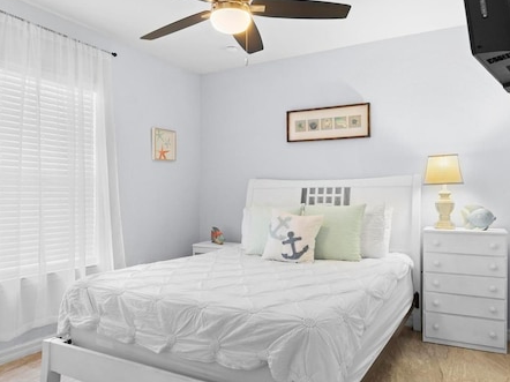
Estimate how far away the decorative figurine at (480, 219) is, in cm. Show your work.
Edges: (462, 217), (496, 217)
Real span ~ 26.0 cm
Apparent span = 496 - 462 = 34 px
Focal length ~ 410 px
Distance from the camera = focal length * real span / apparent span = 410 * 26.0 / 34 = 313.5 cm
